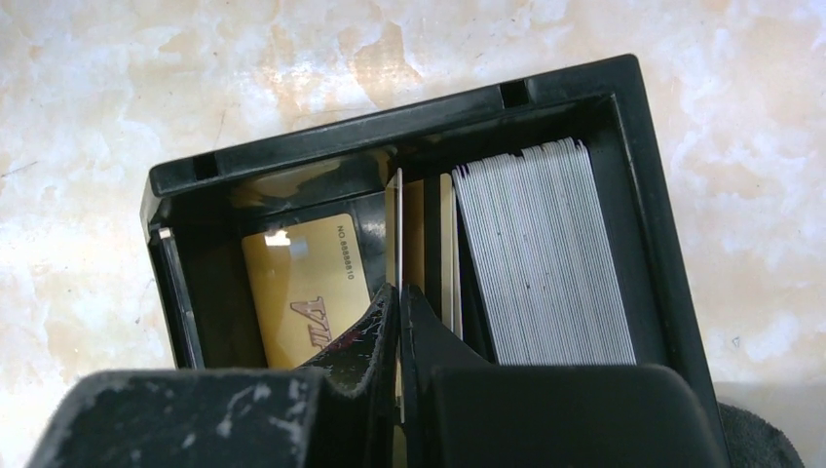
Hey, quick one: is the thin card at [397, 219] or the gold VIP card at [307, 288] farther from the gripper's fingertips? gold VIP card
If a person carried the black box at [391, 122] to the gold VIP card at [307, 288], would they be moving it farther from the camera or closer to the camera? farther
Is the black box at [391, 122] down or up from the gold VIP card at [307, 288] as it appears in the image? up
